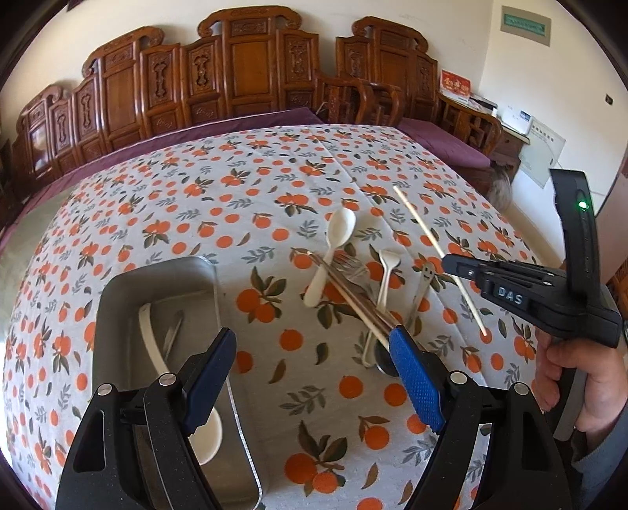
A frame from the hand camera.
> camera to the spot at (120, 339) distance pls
That's 0.172 metres.
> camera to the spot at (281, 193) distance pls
That's 0.353 metres.
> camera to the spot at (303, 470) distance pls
That's 0.136 metres.
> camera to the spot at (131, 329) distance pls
That's 0.194 metres.
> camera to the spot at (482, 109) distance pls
That's 1.093 metres.
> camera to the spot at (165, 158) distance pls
That's 0.450 metres.
